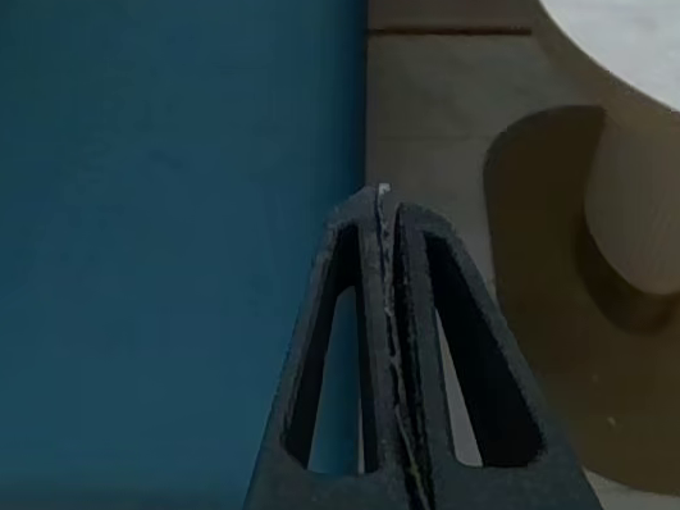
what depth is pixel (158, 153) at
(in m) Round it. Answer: 0.78 meters.
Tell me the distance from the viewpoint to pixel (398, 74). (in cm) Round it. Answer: 154 centimeters.
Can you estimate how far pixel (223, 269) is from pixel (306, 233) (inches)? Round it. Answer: 3 inches.
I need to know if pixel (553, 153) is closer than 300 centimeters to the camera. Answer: Yes.
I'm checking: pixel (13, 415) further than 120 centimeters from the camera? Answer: No.
